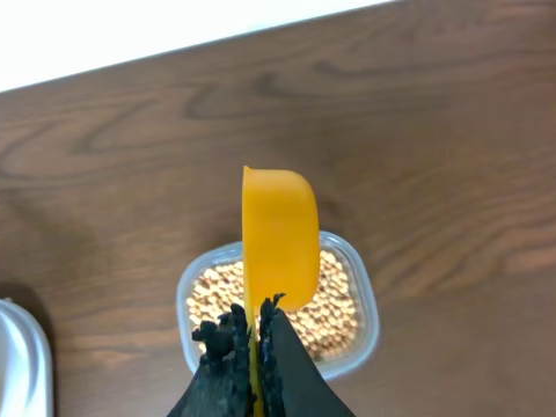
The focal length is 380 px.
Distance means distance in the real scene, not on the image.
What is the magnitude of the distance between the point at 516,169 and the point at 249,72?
0.323 meters

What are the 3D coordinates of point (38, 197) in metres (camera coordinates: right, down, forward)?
(-0.274, -0.013, 0.405)

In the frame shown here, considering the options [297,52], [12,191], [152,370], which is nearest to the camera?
[152,370]

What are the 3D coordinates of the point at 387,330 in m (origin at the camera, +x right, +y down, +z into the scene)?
(0.106, 0.120, 0.380)

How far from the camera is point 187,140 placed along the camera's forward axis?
17.01 inches

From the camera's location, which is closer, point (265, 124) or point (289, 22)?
point (265, 124)

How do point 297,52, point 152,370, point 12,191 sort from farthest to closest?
point 297,52 → point 12,191 → point 152,370

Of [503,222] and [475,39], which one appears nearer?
[503,222]

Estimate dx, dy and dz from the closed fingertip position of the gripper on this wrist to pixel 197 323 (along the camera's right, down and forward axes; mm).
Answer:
(-59, 63, 217)

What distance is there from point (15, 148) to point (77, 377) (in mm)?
274

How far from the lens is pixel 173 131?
435 mm

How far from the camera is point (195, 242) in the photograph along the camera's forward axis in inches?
15.63

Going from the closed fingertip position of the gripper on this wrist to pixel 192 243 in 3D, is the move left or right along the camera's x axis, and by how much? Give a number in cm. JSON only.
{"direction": "left", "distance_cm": 8.2}

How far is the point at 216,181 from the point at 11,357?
261 millimetres

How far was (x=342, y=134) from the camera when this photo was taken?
44.3 cm

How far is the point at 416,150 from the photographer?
44.1cm

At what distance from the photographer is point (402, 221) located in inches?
16.31

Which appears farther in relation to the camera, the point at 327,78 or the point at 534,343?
the point at 327,78

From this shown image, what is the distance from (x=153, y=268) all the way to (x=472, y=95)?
1.374ft

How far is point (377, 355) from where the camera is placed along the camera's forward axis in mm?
373

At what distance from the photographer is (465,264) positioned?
402mm

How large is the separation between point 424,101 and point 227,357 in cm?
45.6

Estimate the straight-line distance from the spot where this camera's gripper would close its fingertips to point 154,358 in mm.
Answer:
313

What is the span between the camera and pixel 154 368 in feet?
1.181

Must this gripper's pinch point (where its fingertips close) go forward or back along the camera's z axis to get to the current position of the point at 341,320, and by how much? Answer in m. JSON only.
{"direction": "forward", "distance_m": 0.236}

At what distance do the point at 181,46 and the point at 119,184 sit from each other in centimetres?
19.5

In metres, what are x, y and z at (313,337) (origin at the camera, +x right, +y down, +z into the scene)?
(0.029, 0.111, 0.326)
